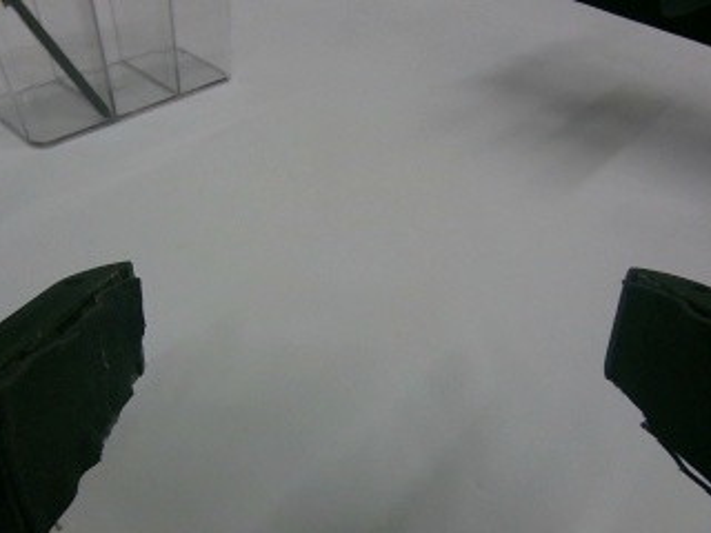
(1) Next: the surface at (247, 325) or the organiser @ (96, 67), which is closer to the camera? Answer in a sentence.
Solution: Of the surface at (247, 325) and the organiser @ (96, 67), the camera is closer to the surface at (247, 325).
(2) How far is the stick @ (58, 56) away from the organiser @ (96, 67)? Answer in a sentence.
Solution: Going straight from the stick @ (58, 56) to the organiser @ (96, 67) covers 2.0 cm.
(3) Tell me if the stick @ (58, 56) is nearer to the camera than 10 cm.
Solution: no
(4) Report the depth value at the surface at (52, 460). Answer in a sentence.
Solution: The surface at (52, 460) has a depth from the camera of 6.1 cm.
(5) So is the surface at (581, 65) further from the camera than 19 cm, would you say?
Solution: yes
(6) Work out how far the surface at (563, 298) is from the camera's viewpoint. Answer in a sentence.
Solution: The z-distance from the camera to the surface at (563, 298) is 21.1 cm.
